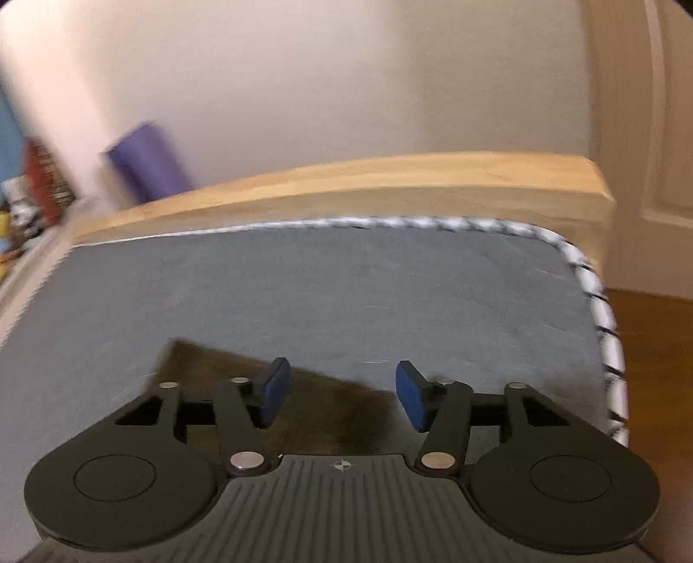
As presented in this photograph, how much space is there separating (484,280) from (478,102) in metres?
0.439

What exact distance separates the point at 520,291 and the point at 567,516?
191 millimetres

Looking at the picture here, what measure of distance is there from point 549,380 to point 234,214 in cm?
37.9

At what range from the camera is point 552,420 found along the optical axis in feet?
0.224

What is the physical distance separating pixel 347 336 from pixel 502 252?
13.7cm

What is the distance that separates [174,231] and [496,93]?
605 mm

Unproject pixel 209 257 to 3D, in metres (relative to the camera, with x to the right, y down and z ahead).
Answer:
(-0.172, -0.043, 0.385)

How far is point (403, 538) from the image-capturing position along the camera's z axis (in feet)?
0.128

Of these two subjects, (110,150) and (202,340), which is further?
(110,150)

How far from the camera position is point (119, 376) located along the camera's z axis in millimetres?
295

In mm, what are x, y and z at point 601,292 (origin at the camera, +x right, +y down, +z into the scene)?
(179, 0, 172)

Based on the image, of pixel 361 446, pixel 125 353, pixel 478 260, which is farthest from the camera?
pixel 125 353

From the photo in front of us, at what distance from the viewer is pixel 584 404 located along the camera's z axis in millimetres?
136

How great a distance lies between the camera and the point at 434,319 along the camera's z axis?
21.4 cm

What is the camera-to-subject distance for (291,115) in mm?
642

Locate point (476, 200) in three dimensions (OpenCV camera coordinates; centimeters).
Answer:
(10.9, -7.6, 24.5)

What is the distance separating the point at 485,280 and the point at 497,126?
1.433 feet

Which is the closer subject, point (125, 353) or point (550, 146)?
point (125, 353)

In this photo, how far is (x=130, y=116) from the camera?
803mm

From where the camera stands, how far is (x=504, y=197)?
0.751 feet

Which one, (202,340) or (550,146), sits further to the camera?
(550,146)

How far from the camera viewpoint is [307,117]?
24.93 inches

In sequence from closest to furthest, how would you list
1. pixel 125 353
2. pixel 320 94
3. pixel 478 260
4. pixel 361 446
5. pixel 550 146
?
pixel 361 446 → pixel 478 260 → pixel 125 353 → pixel 550 146 → pixel 320 94
